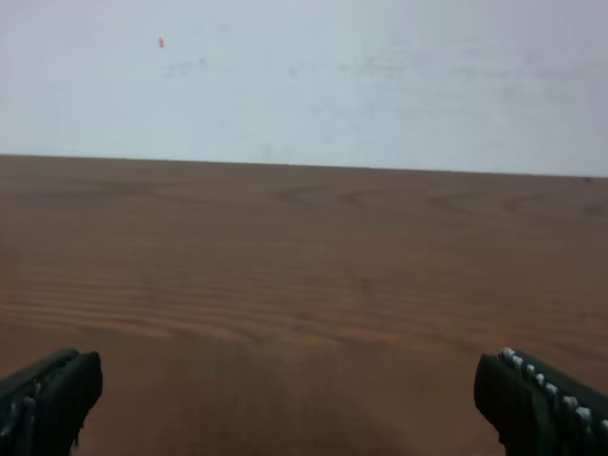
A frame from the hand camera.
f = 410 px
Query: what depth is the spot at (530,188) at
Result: 0.580 metres.
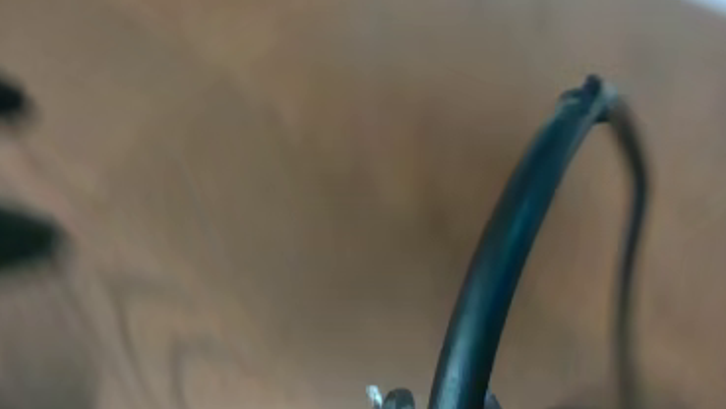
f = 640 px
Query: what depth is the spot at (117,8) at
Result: 0.801 metres.
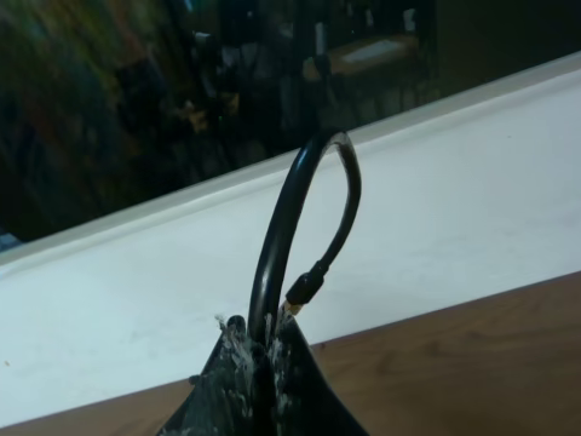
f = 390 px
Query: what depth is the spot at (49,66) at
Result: 0.681 metres.
